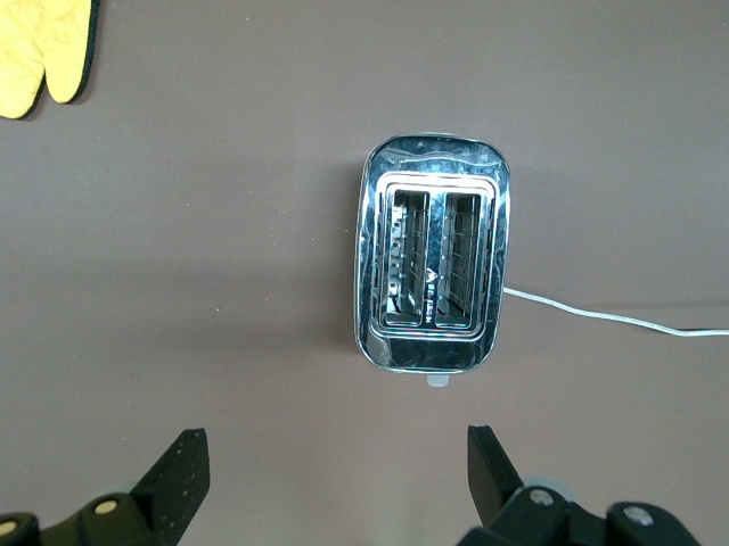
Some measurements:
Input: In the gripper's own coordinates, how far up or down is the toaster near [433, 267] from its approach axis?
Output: 3.3 cm up.
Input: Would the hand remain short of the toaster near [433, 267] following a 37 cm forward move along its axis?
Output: No.
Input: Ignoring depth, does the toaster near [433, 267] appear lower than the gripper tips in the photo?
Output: No.
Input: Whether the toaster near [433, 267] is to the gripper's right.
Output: Yes.
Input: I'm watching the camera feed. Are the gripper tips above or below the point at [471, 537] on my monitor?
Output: Above.
